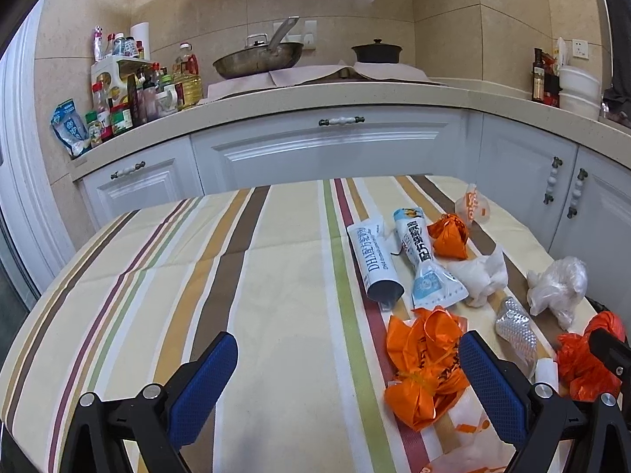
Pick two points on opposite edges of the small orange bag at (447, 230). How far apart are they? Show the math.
Physical size ≈ 4.6 cm
Edge pixels: (447, 213), (447, 258)
Size in the image = 258 − 213 = 45 px
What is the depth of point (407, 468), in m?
0.11
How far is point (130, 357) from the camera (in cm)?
16.7
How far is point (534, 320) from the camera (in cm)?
19.0
